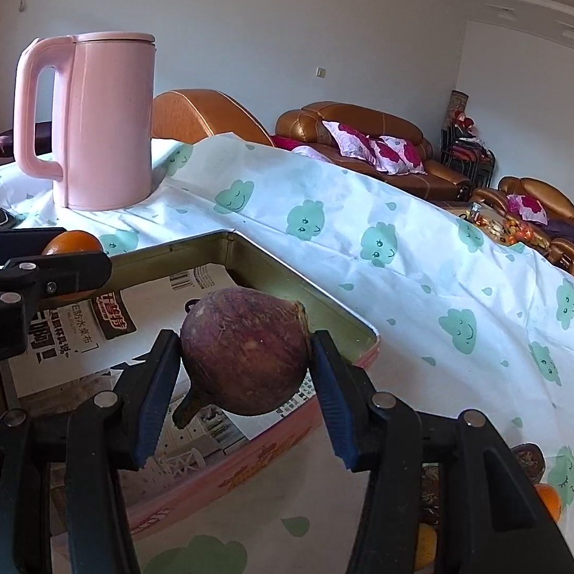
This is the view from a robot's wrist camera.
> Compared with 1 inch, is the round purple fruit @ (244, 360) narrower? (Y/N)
N.
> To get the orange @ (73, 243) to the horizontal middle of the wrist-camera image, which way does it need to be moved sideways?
right
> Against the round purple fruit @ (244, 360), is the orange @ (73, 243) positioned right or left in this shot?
left
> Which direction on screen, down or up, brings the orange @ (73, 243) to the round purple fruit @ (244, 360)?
down
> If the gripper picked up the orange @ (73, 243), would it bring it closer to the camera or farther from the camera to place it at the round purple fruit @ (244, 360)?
closer
